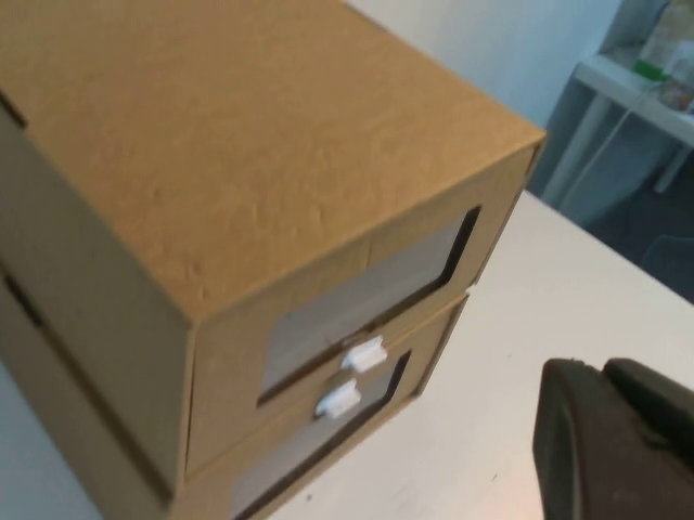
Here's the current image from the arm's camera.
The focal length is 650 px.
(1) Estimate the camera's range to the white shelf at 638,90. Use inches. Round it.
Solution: Roughly 47 inches
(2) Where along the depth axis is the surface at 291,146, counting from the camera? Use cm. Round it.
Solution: Roughly 26 centimetres
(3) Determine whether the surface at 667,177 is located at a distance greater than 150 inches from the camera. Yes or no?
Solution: No
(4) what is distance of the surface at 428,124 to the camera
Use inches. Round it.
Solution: Roughly 11 inches
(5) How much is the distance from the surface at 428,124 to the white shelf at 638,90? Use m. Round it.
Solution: Roughly 1.08 metres
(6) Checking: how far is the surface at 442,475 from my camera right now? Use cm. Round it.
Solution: Roughly 45 centimetres
